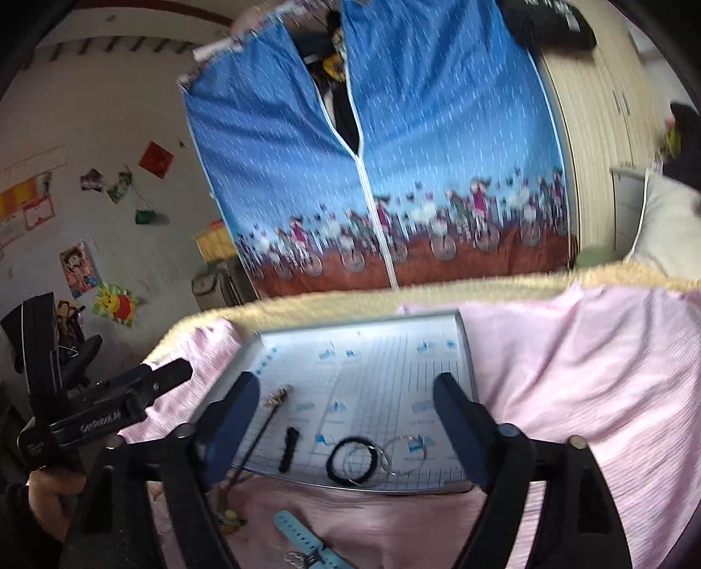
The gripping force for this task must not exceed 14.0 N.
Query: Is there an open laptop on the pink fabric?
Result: No, there is not.
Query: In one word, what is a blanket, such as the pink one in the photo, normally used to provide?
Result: Warmth
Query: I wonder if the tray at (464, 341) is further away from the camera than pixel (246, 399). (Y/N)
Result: Y
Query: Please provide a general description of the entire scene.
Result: The photo shows a room in which a shallow, light-coloured tray rests on pink fabric, holding a long dark stick with an ornamental end, a short black item and several rings. Behind it stands a large blue cover printed with people on bicycles, beside a pale cabinet and a wall decorated with colourful pictures. Black gripper parts are visible in the foreground, and an item with a light blue strap lies in front of the tray.
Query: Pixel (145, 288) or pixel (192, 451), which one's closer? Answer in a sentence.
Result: The closer one is pixel (192, 451).
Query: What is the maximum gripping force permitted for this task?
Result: The maximum permitted gripping force is 14.0 N.
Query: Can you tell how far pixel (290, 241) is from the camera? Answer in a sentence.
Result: I'd say 114.0 centimetres.
